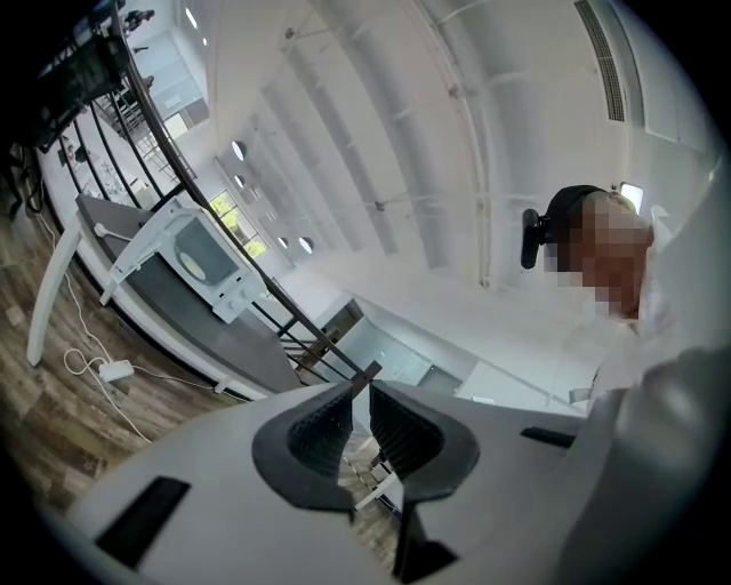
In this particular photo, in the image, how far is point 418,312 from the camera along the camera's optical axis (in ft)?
10.158

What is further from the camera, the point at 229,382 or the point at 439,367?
the point at 439,367

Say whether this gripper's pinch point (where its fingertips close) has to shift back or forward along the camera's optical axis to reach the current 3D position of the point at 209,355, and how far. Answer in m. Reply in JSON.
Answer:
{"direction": "forward", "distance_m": 0.332}

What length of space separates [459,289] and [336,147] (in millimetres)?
3927

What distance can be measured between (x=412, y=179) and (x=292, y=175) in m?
3.871

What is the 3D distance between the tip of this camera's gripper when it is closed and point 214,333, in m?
0.721

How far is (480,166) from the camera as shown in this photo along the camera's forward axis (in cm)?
155.2

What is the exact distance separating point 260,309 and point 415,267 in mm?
3349

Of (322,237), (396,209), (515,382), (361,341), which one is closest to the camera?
(515,382)

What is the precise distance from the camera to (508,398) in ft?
5.204

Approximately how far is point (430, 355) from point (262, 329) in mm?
3929

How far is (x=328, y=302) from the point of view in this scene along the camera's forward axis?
15.530 feet

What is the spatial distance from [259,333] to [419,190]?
3.071 m

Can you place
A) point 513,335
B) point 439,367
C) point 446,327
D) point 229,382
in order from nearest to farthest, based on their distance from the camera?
point 229,382
point 513,335
point 446,327
point 439,367

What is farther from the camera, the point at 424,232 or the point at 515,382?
the point at 424,232

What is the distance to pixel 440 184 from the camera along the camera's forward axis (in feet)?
7.423

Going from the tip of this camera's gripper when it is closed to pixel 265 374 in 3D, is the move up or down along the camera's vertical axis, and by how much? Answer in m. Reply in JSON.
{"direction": "down", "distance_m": 0.289}

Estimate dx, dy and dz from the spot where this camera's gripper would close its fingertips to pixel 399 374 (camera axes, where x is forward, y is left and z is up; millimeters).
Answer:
(4063, -890, -1967)

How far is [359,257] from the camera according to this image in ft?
17.124

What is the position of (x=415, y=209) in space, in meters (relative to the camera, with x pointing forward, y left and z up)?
(2.864, -0.918, 1.550)

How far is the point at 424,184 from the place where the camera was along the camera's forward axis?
97.44 inches

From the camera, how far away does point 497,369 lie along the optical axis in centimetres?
188.7

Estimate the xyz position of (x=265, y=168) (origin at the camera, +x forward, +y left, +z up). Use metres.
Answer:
(4.511, 3.259, 4.212)

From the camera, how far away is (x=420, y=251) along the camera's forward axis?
3.573 metres

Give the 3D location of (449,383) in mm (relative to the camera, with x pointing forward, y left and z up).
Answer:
(3558, -1992, -2055)

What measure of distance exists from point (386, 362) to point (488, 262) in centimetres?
340.9
